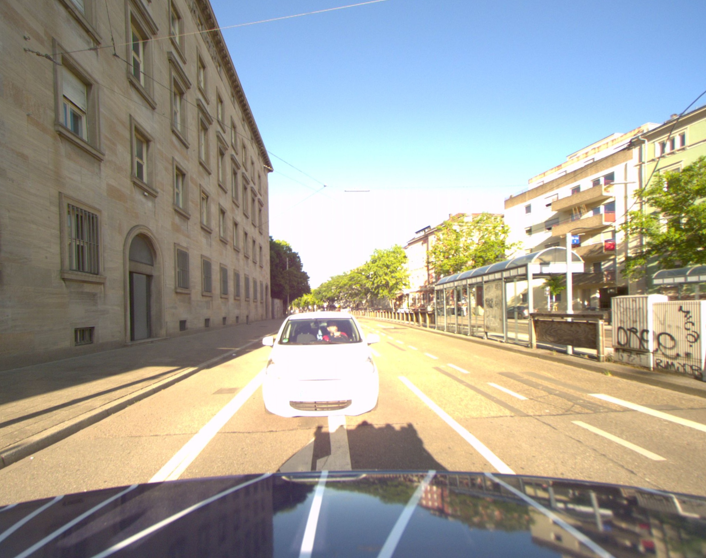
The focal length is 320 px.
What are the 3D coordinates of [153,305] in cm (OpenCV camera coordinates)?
(-889, 115, 1323)

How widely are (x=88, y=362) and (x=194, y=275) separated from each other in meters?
9.23

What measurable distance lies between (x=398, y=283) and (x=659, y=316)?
60.3 m

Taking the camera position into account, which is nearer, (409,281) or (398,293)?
(409,281)

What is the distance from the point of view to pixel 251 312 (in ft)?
98.3

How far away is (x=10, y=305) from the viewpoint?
22.1 feet

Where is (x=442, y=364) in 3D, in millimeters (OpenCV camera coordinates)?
(2442, 2384, 8817)

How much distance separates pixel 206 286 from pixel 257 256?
1498cm

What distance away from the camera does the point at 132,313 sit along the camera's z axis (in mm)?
11725

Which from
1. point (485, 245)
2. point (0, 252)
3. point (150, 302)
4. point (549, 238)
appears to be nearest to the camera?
point (0, 252)

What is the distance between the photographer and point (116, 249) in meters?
10.7

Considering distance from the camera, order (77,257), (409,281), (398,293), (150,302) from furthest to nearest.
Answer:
(398,293) → (409,281) → (150,302) → (77,257)

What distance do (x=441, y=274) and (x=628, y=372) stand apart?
146 feet

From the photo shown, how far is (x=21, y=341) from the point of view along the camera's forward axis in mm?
6865

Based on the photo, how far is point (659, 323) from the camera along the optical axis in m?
6.33

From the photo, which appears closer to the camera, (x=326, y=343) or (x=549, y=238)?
(x=326, y=343)

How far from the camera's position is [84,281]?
29.3ft

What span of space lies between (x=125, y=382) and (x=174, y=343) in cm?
714

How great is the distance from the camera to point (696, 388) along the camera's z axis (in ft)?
18.6

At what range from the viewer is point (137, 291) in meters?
12.1

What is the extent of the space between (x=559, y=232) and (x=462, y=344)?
3046 centimetres

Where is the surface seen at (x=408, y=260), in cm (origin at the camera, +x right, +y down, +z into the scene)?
(1129, -366, 6907)

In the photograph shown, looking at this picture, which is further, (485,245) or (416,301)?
(416,301)
